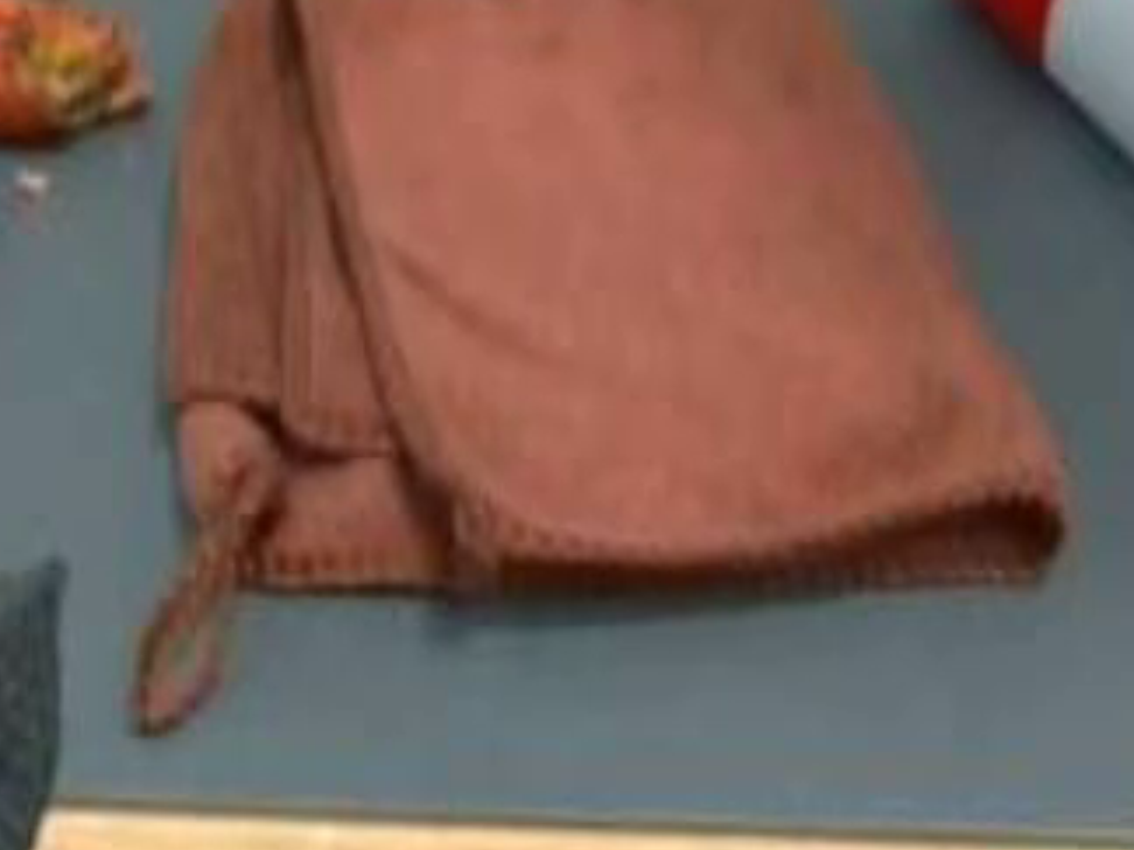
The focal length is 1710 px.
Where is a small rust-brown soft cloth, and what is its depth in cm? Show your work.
Pixel: (565, 267)
Edge pixels: (164, 351), (933, 218)
Size in pixels = √((933 - 164)² + (351 - 218)²) = 780 px
True size ≈ 15.3 cm
Depth = focal length × true size / size in pixels = 1710 × 15.3 / 780 = 33.5 cm
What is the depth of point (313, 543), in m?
0.28
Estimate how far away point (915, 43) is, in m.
0.45
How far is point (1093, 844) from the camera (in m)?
0.24
